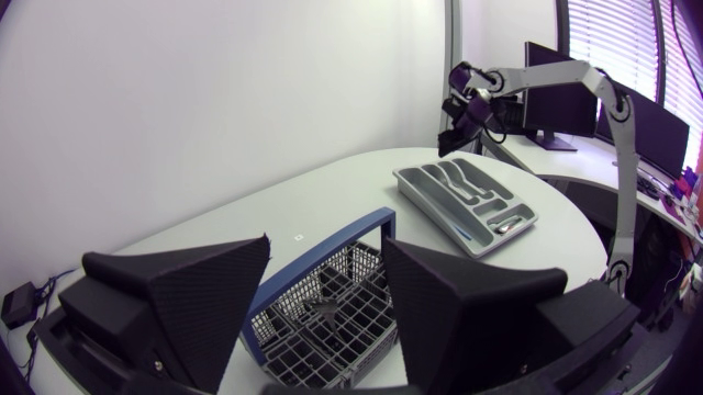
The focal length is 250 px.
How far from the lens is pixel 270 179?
30.90 inches

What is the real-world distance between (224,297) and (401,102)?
1.144 metres

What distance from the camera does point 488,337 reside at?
3.8cm

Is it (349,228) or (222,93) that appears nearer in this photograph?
(349,228)

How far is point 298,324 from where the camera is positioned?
25.0cm

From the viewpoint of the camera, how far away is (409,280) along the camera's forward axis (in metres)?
0.075

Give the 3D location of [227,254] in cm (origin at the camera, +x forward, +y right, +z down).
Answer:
(7.0, -3.6, 2.4)

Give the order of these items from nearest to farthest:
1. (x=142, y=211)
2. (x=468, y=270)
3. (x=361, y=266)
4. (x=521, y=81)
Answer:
(x=468, y=270)
(x=361, y=266)
(x=521, y=81)
(x=142, y=211)

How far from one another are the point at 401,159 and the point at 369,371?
753mm

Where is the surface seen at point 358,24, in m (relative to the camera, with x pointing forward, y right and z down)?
(0.791, 0.064, -0.571)

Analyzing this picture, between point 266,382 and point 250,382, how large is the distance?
0.024 m

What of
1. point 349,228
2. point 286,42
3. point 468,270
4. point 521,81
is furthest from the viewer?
point 286,42

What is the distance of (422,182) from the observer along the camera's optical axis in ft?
2.324

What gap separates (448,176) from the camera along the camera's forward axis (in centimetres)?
75.9

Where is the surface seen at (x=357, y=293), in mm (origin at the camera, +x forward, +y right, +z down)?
(281, 20, 140)

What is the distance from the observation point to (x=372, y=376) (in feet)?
0.890

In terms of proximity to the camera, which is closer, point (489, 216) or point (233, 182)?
point (489, 216)

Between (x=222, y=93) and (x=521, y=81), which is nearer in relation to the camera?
(x=521, y=81)

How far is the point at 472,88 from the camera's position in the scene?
1.450 ft

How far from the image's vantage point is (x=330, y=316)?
0.219 metres

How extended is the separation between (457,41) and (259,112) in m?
0.792

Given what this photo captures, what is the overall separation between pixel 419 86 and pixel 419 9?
1.323 ft

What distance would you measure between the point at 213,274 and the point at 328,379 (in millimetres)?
225
